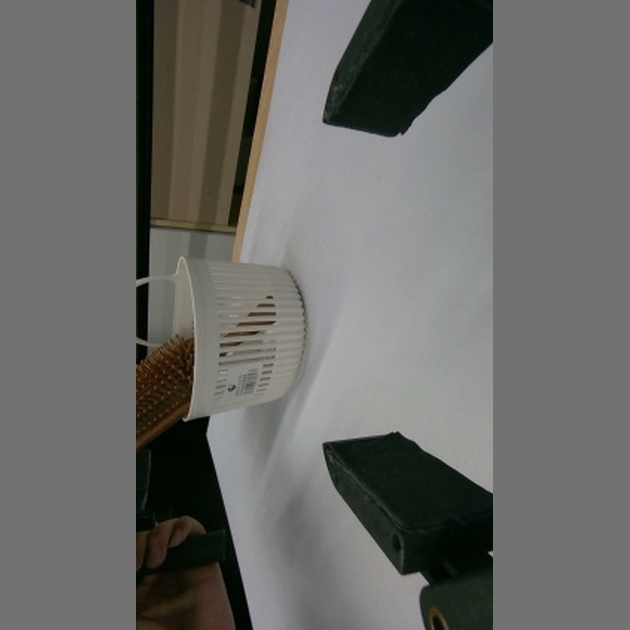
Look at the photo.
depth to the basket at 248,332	11.0 in.
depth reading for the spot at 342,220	10.0 in.
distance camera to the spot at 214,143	50.4 in.
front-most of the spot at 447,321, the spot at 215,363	The spot at 447,321.
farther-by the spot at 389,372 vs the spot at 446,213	1.6 in.
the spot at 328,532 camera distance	11.2 in.
